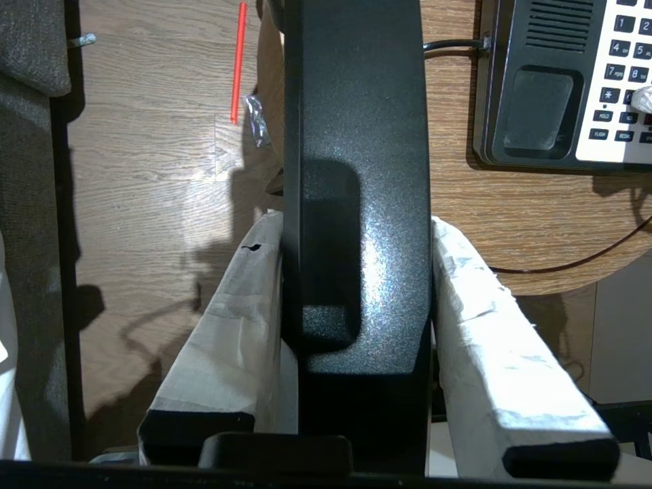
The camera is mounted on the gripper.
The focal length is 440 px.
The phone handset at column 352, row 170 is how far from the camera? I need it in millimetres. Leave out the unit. 100
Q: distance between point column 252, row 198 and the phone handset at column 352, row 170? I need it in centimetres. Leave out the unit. 79.8
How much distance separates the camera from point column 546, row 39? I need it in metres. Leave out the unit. 0.289
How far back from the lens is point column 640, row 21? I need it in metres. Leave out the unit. 0.297
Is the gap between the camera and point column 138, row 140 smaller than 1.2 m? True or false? True.
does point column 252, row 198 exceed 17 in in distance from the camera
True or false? True.
